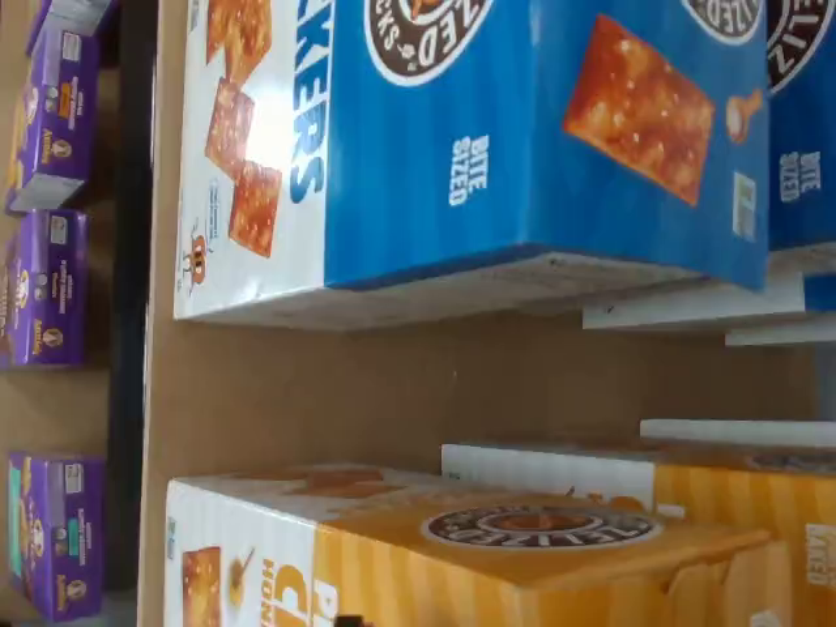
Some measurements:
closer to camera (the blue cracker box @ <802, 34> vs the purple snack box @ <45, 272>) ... blue cracker box
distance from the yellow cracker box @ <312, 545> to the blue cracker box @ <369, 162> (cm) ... 9.6
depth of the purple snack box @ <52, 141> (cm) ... 72.4
